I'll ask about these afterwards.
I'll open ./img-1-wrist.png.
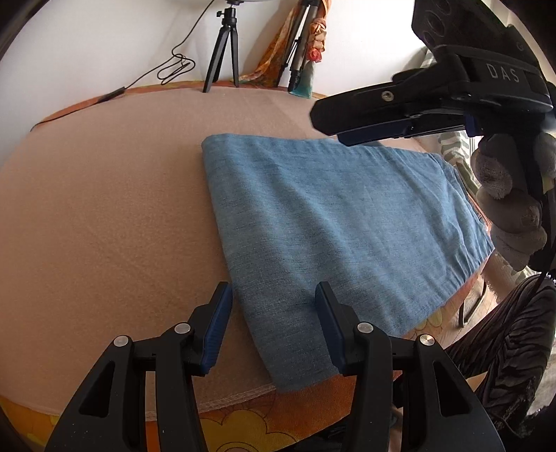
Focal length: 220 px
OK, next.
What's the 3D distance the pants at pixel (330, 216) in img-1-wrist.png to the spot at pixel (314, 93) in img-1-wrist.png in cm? Roughly 52.6cm.
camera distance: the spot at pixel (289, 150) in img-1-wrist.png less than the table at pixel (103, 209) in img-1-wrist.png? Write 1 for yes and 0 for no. 0
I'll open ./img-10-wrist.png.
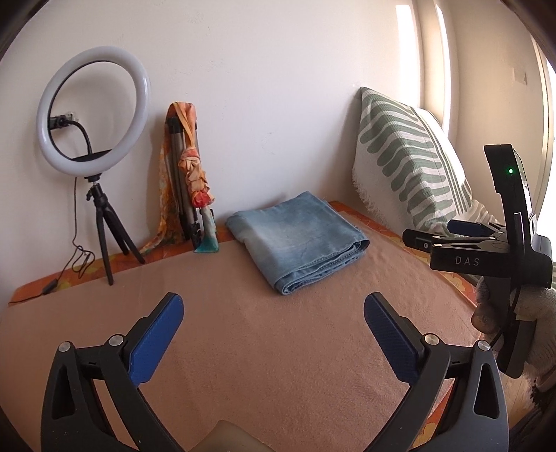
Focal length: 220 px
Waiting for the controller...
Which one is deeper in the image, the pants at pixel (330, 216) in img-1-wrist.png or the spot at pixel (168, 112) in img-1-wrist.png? It's the spot at pixel (168, 112) in img-1-wrist.png.
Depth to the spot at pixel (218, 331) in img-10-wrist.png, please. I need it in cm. 28.1cm, roughly.
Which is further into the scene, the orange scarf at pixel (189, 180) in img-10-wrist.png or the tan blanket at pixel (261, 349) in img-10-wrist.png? The orange scarf is deeper.
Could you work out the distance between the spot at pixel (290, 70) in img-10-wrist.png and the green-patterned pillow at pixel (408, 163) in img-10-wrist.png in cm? The distance is about 40.2cm.
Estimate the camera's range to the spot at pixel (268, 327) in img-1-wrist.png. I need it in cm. Around 11.1cm.
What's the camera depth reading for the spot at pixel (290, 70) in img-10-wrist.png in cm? I'd estimate 44.6cm.
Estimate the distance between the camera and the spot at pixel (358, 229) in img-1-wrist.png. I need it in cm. Its depth is about 17.8cm.
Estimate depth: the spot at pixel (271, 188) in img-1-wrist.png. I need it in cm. Maybe 18.0cm.
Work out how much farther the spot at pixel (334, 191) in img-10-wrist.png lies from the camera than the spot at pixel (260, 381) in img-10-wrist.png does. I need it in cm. 47.1cm, approximately.
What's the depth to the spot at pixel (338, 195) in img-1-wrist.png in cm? It's 20.1cm away.
